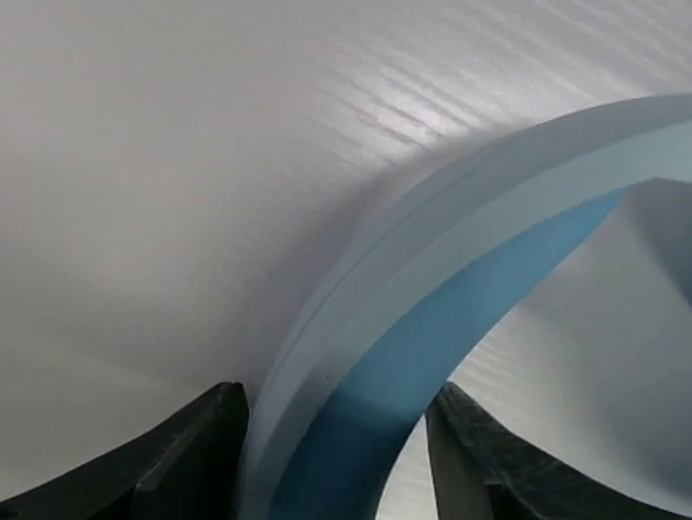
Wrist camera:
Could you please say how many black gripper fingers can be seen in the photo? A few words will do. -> Two black fingers.
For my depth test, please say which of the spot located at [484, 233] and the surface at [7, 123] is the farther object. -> The surface at [7, 123].
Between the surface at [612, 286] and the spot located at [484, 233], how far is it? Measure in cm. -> About 8.8 cm.
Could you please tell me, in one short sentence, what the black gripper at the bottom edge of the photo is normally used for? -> It is normally used for grasping and holding objects.
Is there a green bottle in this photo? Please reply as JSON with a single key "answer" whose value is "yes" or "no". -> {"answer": "no"}
